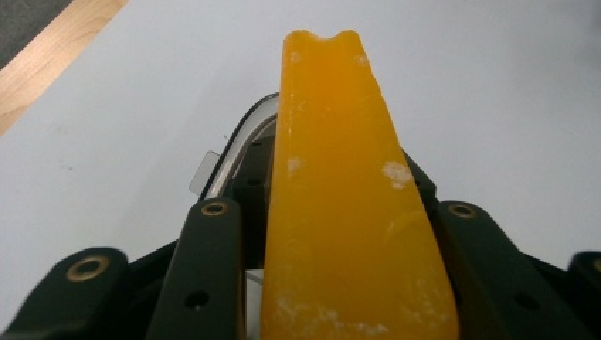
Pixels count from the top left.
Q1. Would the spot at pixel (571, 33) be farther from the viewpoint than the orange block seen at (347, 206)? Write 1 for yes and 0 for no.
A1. 1

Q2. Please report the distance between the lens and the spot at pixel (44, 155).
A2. Somewhere near 20.1 centimetres.

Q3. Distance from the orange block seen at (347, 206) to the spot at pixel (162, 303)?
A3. I'd say 4.4 centimetres.

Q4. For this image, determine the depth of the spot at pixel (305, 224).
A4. About 7.1 centimetres.

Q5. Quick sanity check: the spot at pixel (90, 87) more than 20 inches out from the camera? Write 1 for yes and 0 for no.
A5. 0

